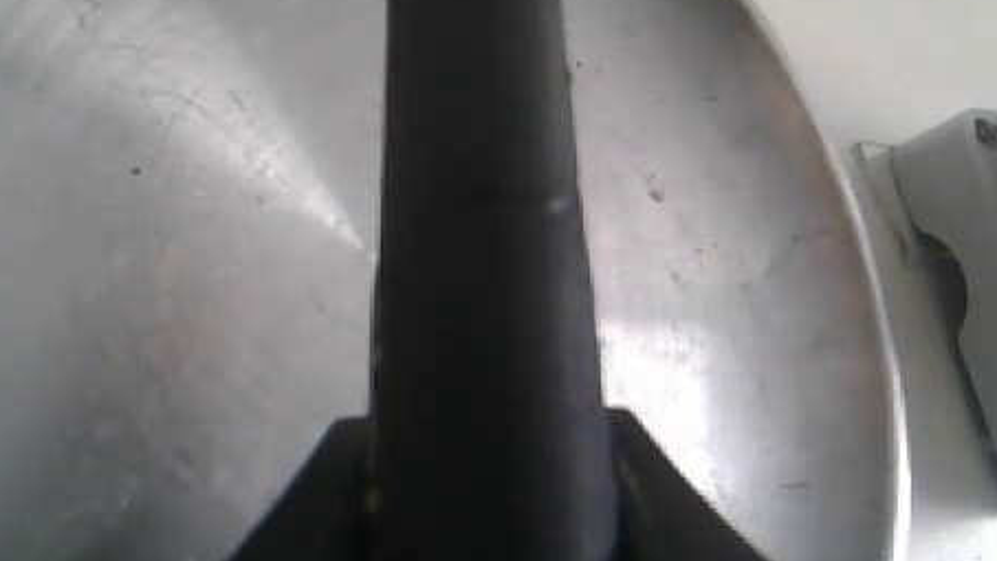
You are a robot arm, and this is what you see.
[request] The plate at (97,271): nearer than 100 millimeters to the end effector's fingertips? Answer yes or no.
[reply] yes
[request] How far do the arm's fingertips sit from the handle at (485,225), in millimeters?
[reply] It measures 40 millimeters.
